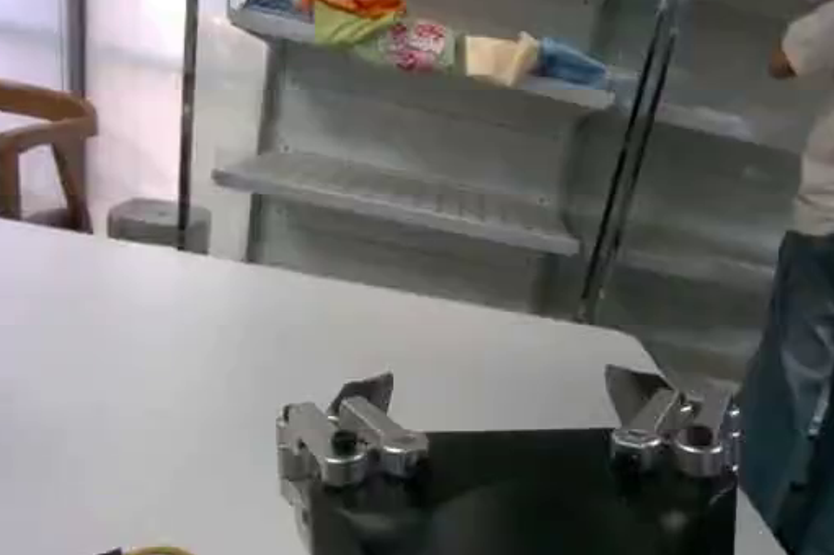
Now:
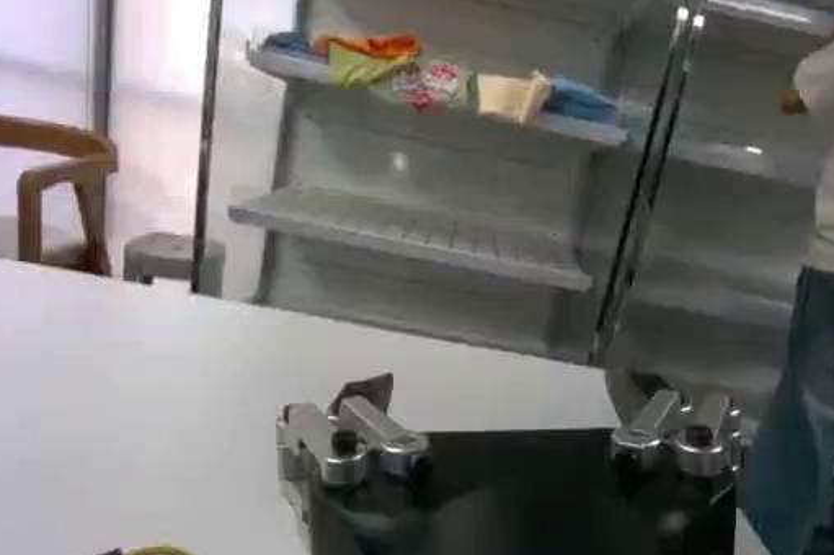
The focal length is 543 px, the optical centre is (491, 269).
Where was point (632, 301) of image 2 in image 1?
[618, 265]
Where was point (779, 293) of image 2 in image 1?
[761, 257]
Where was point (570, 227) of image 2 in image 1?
[558, 193]
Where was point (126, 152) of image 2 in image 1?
[105, 115]
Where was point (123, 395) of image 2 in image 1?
[114, 349]
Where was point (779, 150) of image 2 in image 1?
[764, 117]
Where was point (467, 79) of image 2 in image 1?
[454, 40]
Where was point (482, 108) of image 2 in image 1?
[469, 70]
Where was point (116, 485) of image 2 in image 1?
[112, 431]
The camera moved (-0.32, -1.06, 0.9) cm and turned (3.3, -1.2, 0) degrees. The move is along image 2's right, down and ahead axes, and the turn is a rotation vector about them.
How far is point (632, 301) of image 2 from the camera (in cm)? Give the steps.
Same point in image 1: (618, 265)
Lens distortion: small
Without the rotation = (618, 265) rotated by (-3.3, 1.2, 0) degrees = (630, 296)
Disparity in y = 296 - 301 = -5 px, too small to triangulate
Depth ≈ 128.8 cm
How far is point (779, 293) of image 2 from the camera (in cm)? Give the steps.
Same point in image 1: (761, 257)
Lens distortion: small
Without the rotation = (761, 257) rotated by (-3.3, 1.2, 0) degrees = (775, 288)
Disparity in y = 288 - 293 = -5 px, too small to triangulate
Depth ≈ 137.2 cm
